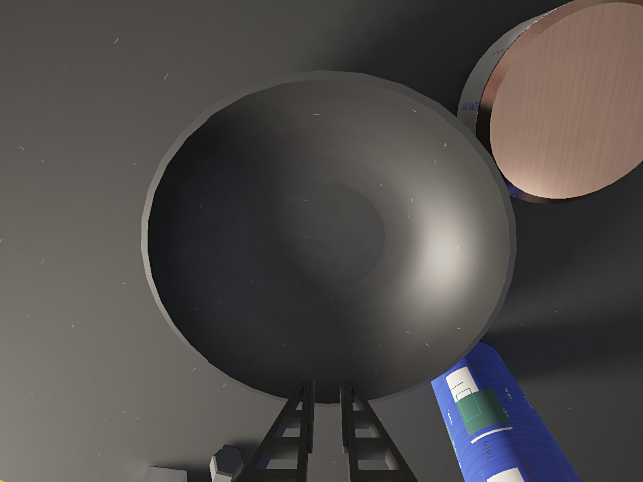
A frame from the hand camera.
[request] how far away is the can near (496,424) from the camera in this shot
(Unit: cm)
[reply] 16.8 cm.
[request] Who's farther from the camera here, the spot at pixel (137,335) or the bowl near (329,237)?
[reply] The spot at pixel (137,335).
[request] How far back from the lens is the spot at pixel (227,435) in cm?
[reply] 28.3 cm.
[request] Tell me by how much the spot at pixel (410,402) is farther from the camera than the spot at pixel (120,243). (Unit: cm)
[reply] 4.8 cm.
